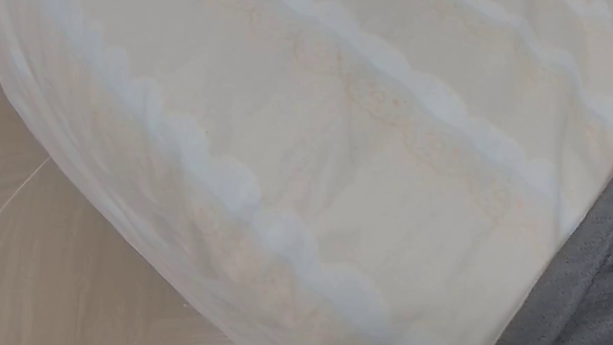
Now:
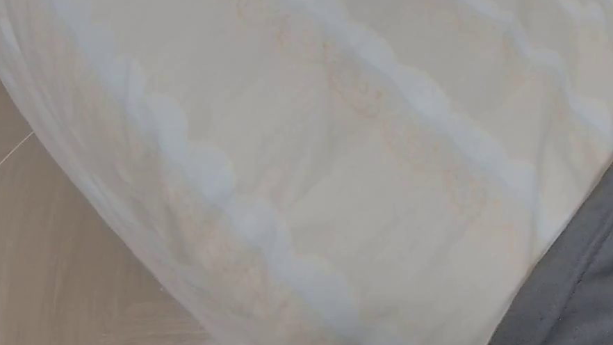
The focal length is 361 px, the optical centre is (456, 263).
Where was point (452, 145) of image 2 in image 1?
[470, 147]
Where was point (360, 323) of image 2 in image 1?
[390, 328]
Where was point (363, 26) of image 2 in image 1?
[375, 36]
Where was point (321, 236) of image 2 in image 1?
[348, 243]
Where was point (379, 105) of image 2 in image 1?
[396, 112]
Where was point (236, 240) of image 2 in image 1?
[264, 252]
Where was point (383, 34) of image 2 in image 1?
[396, 43]
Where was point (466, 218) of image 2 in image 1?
[489, 219]
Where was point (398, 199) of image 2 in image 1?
[422, 203]
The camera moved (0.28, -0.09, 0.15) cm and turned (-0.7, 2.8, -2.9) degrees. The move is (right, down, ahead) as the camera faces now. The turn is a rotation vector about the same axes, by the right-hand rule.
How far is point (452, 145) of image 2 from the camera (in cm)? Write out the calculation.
Match in image 1: (470, 147)
Lens distortion: small
Without the rotation = (470, 147) rotated by (0.7, -2.8, 2.9) degrees = (458, 143)
Shift in x = 458 - 452 = 6 px, too small to triangulate
Depth by eye ≈ 12.7 cm
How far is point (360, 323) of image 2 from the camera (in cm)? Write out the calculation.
Match in image 1: (390, 328)
Lens distortion: small
Without the rotation = (390, 328) rotated by (0.7, -2.8, 2.9) degrees = (369, 320)
Shift in x = 369 - 360 = 9 px, too small to triangulate
Depth by eye ≈ 11.0 cm
